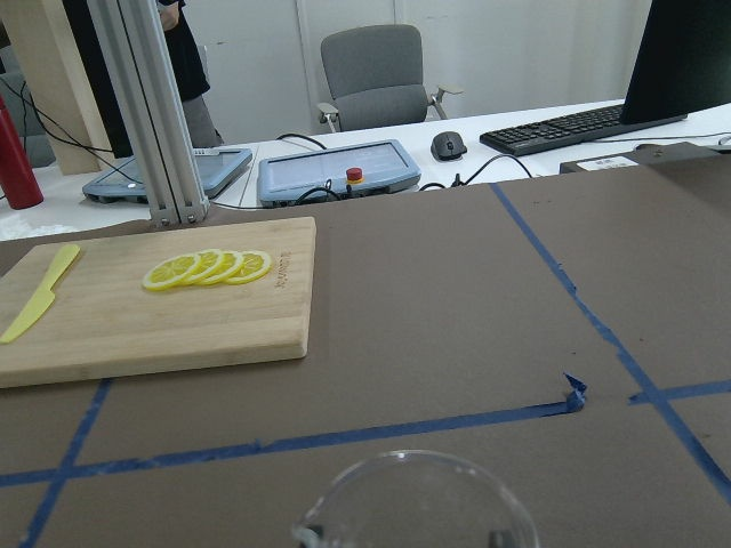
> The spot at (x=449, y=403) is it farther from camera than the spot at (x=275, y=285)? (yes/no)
no
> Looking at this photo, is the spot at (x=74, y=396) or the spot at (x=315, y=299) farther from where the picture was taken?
the spot at (x=315, y=299)
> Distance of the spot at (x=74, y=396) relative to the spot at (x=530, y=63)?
2.560 m
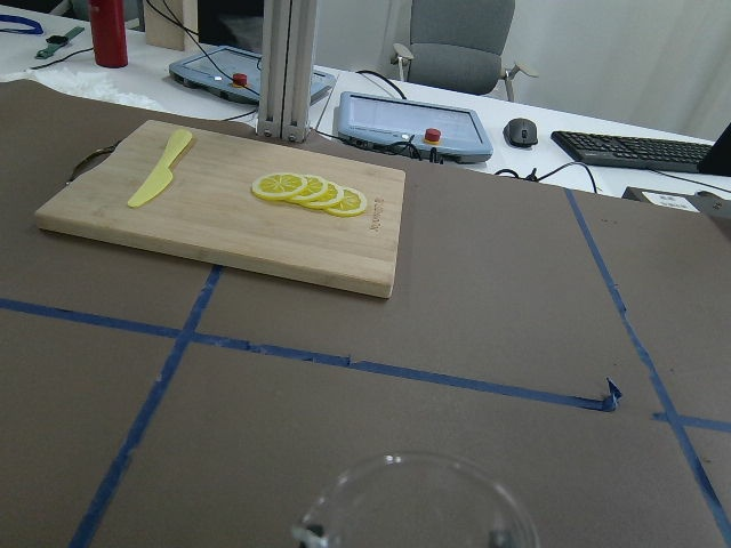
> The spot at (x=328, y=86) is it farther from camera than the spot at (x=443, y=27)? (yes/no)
no
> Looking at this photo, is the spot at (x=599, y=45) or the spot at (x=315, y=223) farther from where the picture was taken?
the spot at (x=599, y=45)
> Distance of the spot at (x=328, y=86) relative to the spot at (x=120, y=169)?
0.688 m
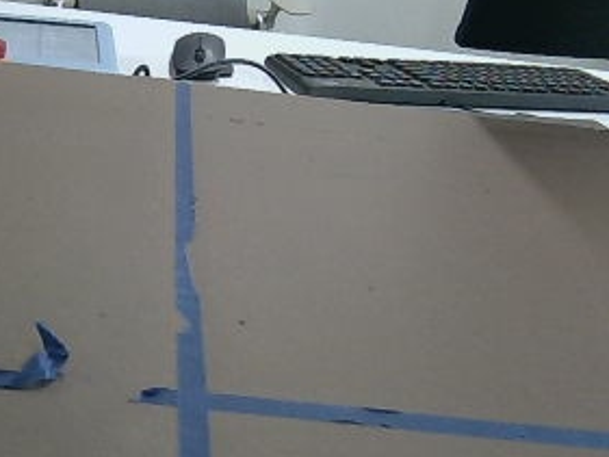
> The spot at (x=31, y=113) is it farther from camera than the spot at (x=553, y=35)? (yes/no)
no
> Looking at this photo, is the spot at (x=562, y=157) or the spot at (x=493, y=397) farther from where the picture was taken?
the spot at (x=562, y=157)
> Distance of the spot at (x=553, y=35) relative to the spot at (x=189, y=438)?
0.583 m
